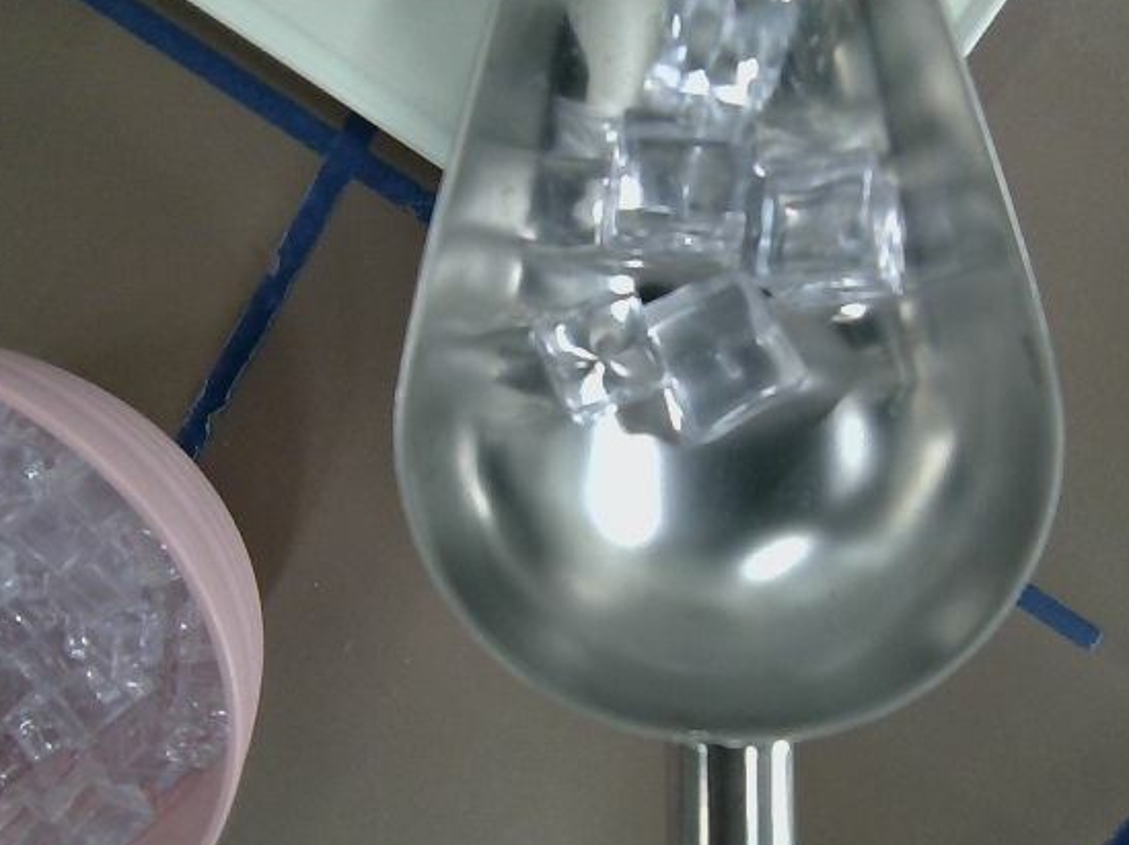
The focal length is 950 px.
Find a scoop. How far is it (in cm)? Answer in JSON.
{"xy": [737, 576], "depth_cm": 13.2}
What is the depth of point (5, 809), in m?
0.314
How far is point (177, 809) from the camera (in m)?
0.306
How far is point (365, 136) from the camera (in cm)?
30.5
